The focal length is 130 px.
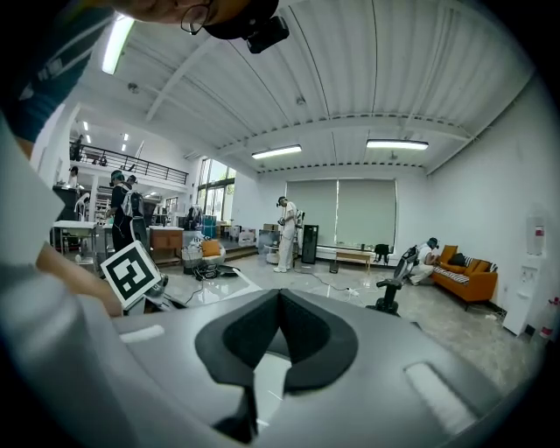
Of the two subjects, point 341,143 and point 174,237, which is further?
point 341,143

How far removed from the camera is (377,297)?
50.78 inches

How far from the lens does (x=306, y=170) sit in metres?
3.270

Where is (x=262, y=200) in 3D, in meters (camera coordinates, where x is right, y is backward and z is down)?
(-0.534, -3.842, -0.710)

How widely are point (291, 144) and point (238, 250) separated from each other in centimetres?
257.4

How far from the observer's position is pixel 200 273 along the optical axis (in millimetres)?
1561

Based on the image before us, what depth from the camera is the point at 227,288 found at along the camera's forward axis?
141.5 cm

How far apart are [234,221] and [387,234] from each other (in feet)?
14.314

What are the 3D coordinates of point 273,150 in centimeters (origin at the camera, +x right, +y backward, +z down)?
(-12.7, -205.8, -125.2)

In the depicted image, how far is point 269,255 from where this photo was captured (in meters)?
2.711

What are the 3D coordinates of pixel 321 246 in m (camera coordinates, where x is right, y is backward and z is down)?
(1.026, -3.225, 0.546)

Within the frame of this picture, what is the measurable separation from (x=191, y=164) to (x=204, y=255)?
6.150 meters

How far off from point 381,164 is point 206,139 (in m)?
3.772

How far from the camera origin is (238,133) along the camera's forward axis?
1965mm

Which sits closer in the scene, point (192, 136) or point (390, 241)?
point (192, 136)

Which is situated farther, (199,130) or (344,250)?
(344,250)

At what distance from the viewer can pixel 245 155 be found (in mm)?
2783

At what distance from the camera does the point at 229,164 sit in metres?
2.844

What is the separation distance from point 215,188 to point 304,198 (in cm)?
370.3

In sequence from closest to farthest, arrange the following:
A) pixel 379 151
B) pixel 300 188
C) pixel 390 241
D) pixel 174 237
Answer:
pixel 174 237, pixel 379 151, pixel 390 241, pixel 300 188

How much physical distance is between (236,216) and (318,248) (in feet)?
9.087

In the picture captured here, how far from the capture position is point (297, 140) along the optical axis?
6.968ft

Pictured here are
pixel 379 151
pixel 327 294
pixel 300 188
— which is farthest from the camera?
pixel 300 188
